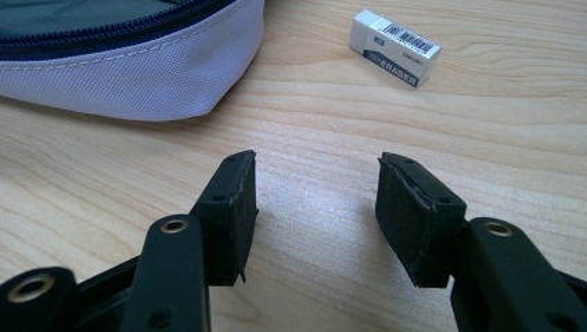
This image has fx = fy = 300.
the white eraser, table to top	1.8 centimetres
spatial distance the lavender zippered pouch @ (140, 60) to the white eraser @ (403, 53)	10.9 centimetres
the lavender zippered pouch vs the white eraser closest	The lavender zippered pouch
